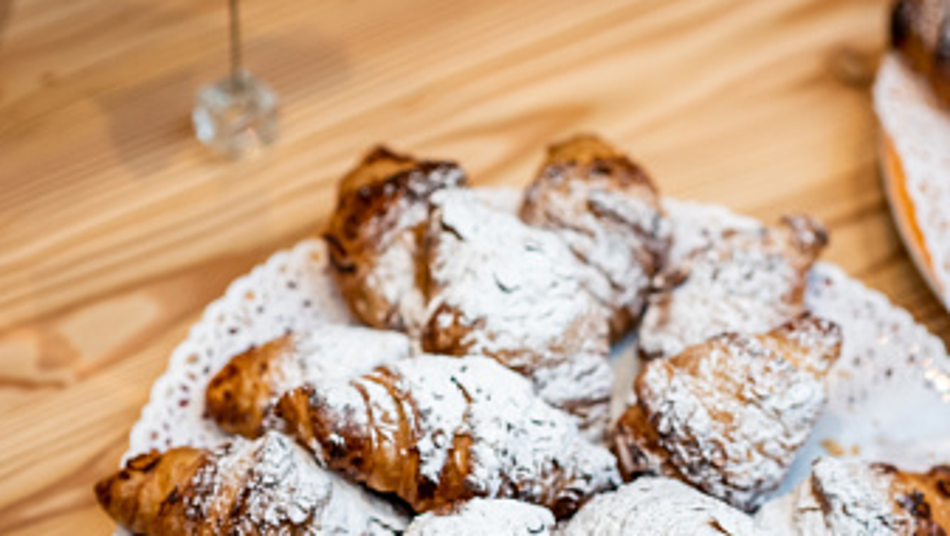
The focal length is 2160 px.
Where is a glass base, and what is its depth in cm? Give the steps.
Position in the image: (238, 117)
Edge pixels: (195, 131), (277, 100)
Size in pixels = √((277 - 195)² + (131 - 100)²) = 88 px
True size ≈ 3.4 cm
Distance from the camera = focal length × true size / size in pixels = 2160 × 3.4 / 88 = 83.5 cm
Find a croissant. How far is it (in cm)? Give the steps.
Position in the image: (449, 435)
Edge pixels: (277, 407), (615, 464)
Size in pixels = √((615 - 277)² + (464 - 407)²) = 343 px
True size ≈ 10.5 cm
Distance from the camera = focal length × true size / size in pixels = 2160 × 10.5 / 343 = 66.1 cm
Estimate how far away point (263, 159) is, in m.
0.835
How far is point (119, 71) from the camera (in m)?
0.858
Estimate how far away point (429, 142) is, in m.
0.854
